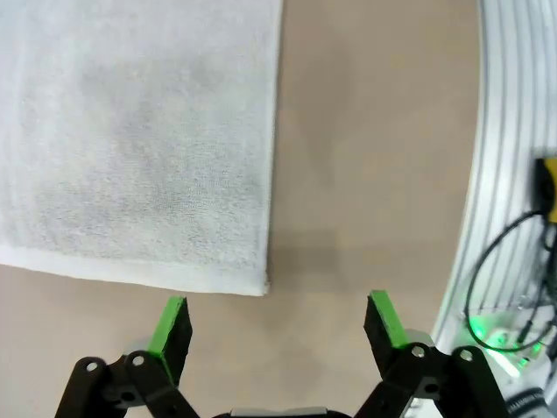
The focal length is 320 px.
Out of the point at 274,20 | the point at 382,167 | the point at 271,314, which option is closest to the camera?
the point at 274,20

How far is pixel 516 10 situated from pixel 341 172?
37.2 cm

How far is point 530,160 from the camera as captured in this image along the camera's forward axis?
31.7 cm

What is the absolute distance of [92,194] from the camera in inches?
7.02

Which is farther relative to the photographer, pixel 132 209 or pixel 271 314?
pixel 271 314

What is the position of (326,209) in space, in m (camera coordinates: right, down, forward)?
(0.028, 0.000, 0.184)

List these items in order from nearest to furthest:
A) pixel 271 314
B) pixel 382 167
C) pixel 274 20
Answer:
pixel 274 20 < pixel 382 167 < pixel 271 314

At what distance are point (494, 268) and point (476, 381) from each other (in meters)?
0.358

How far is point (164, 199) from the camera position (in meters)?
0.181

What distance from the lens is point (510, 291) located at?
36.2 centimetres

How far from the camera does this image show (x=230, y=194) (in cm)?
18.1

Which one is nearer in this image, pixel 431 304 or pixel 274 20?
pixel 274 20

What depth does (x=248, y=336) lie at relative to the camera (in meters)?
0.207

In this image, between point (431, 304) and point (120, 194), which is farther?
point (431, 304)

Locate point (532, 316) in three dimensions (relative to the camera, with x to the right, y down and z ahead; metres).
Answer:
(0.359, 0.150, 0.325)

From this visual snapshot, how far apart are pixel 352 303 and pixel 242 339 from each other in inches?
3.14

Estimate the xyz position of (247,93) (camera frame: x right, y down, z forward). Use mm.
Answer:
(-17, -63, 166)

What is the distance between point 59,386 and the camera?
22.8 centimetres

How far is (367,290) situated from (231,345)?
10.2 centimetres

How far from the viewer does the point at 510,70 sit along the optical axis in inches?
11.34

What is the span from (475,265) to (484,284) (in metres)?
0.036

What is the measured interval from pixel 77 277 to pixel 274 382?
16.7 cm

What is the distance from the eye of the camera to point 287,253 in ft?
0.626
